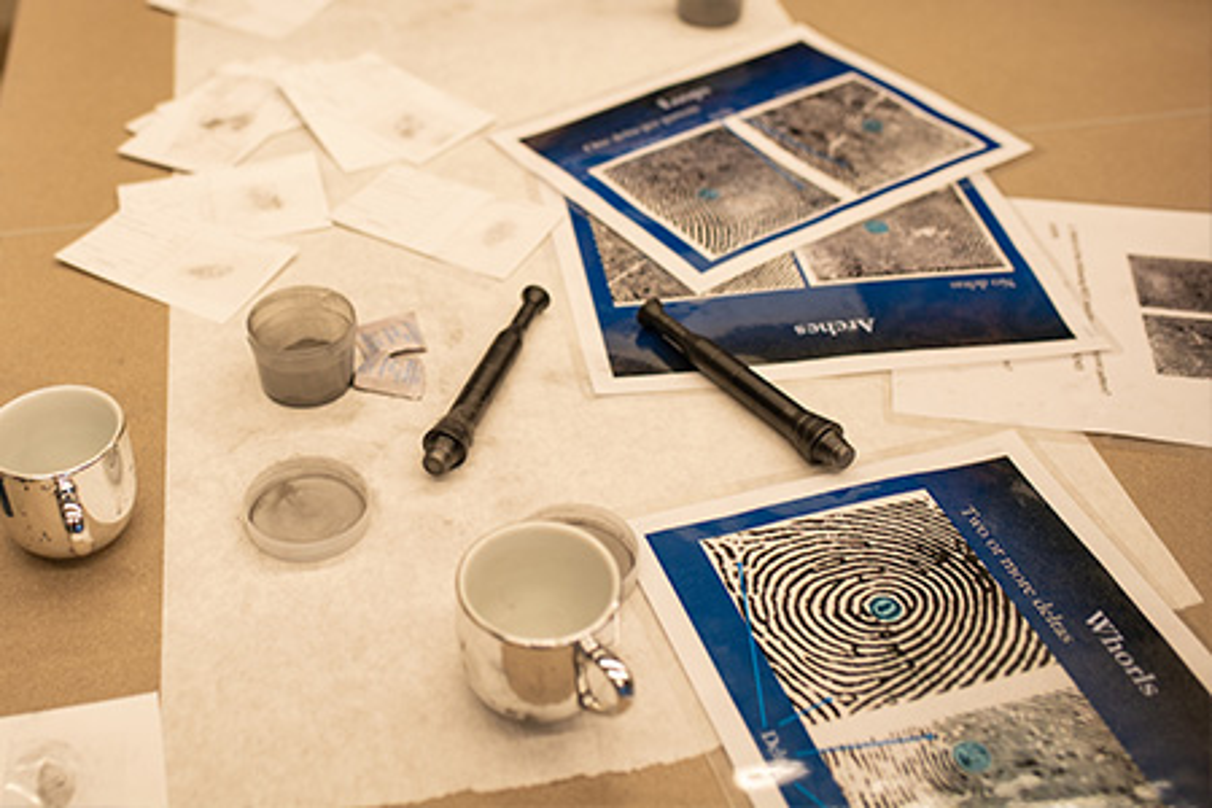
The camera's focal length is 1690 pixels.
Can you measure the jar lid near [305, 510] to the fingerprint card near [758, 152], in centimeters? Just the number. 38.2
In this picture, how far from the camera is the fingerprint card near [758, 152], in centimeters? Just the number. 101.1
From where the camera stands, is the blue fingerprint poster near [836, 300] or the jar lid closer? jar lid
Find which of the spot at [165, 416] and the silver metal cup near [542, 623] lies farther from the camera. spot at [165, 416]
How much distance separates the camera from the spot at [1108, 537], in centimeters? Just the number. 78.5
Where along the depth axis is the spot at [1116, 249], counting from the camera, in centimeters? Just the number. 94.8
Give me the direct distance from the spot at [1108, 537] to the silver metal cup near [542, 623]. Report lengths in centimeters. Just the number. 27.4
If I'm looking through this camera, how far away is the spot at [391, 36], in centimeters? Just the number. 112.3
